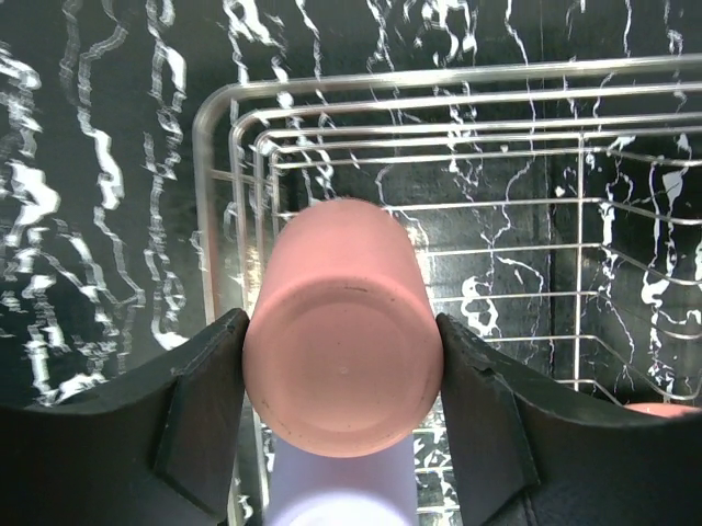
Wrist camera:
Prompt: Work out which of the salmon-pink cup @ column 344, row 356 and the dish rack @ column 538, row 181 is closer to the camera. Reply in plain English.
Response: The salmon-pink cup.

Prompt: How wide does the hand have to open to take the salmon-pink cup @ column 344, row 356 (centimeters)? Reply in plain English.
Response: 5.5 cm wide.

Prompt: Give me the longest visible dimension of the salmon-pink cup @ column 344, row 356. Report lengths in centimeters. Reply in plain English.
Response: Looks like 8.7 cm.

